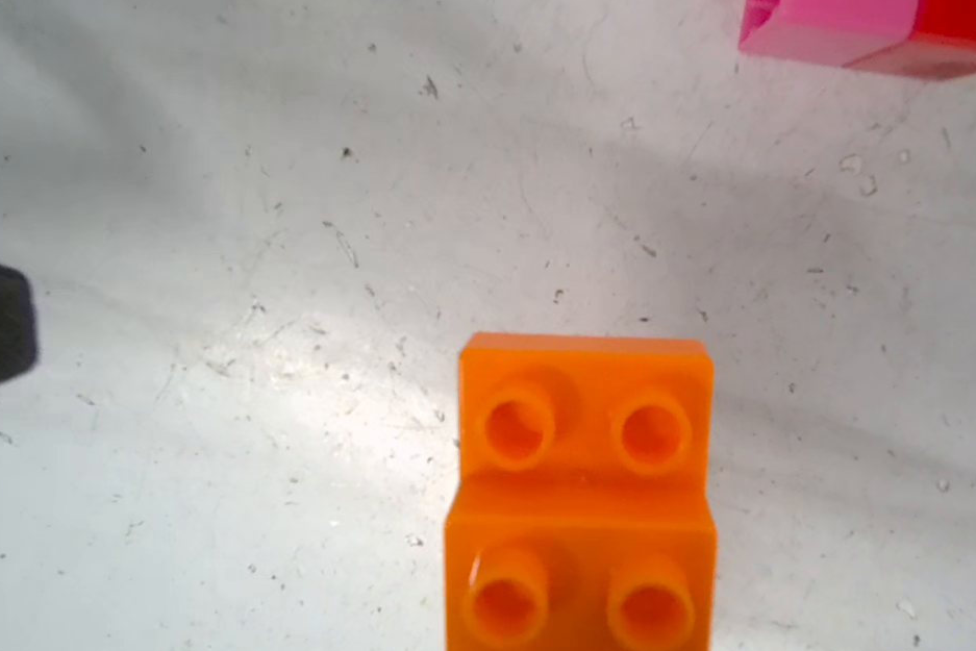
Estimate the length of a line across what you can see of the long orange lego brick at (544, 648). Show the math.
True size ≈ 2.9 cm
Edges: (446, 648), (710, 648)
Size in the image = 710 - 446 = 264 px
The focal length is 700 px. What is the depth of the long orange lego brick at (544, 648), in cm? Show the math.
Depth = focal length * true size / size in the image = 700 * 2.9 / 264 = 7.7 cm
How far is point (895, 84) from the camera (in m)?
0.12
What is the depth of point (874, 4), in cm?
9.0
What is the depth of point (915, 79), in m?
0.12
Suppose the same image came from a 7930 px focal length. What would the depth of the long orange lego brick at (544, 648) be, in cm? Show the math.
Depth = focal length * true size / size in the image = 7930 * 2.9 / 264 = 87.1 cm
